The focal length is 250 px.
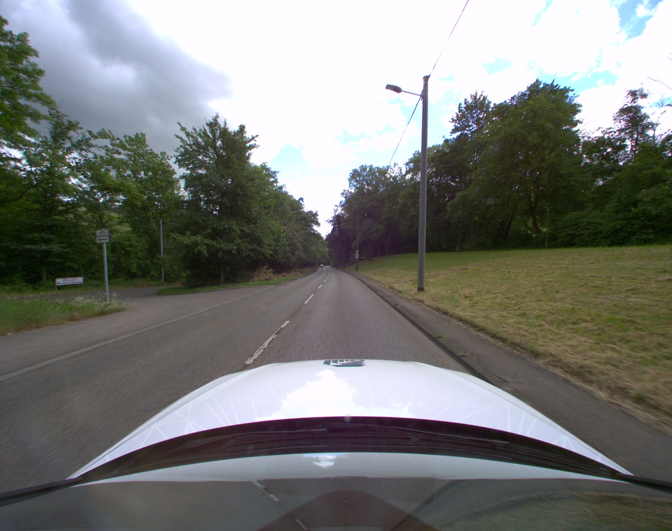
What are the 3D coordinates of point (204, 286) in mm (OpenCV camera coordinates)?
(-10898, 1816, 20183)

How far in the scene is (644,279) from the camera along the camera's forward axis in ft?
21.9

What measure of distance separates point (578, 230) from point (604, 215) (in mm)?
1793

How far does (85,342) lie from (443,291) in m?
11.0

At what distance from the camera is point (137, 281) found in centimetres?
2969

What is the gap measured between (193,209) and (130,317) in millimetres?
12118

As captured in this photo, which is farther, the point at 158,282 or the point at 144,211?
the point at 144,211

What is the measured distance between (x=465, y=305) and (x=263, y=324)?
19.0 feet

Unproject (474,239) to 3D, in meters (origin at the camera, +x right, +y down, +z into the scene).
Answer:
(19.76, -3.55, 37.06)

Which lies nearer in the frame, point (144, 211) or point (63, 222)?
point (63, 222)

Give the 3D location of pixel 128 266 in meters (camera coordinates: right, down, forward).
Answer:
(-27.03, 0.33, 32.03)

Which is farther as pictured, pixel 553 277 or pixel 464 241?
pixel 464 241

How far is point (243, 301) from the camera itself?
10.8m

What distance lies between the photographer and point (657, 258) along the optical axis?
28.2ft

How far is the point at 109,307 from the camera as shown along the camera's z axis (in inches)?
334

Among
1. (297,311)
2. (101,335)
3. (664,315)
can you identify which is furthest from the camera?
(297,311)

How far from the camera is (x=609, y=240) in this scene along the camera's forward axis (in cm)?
1652

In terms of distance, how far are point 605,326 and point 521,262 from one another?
11099 mm

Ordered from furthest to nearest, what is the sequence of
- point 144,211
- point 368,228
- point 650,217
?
point 368,228
point 144,211
point 650,217

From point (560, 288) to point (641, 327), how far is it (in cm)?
345

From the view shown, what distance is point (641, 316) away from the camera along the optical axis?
4.49 meters

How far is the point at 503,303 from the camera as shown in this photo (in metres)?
6.87

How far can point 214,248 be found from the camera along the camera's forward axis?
19380mm
